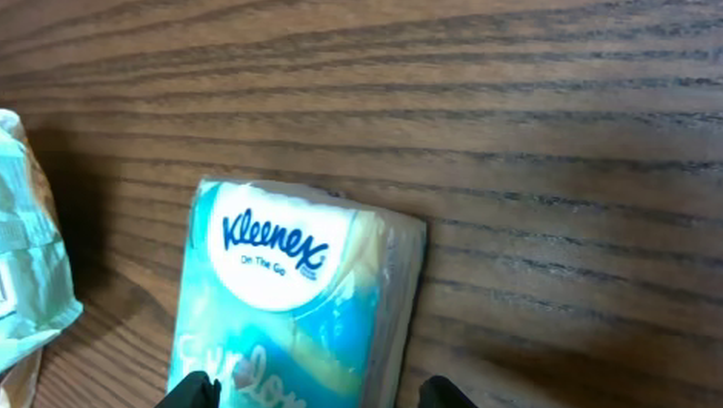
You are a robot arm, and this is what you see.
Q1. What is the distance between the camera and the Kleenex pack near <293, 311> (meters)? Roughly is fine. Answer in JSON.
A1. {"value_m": 0.10}

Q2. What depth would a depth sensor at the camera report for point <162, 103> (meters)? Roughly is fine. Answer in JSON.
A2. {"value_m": 0.16}

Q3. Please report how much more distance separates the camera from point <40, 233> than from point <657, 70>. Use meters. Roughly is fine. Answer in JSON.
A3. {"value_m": 0.05}

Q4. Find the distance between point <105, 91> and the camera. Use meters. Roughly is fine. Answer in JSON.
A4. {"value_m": 0.17}

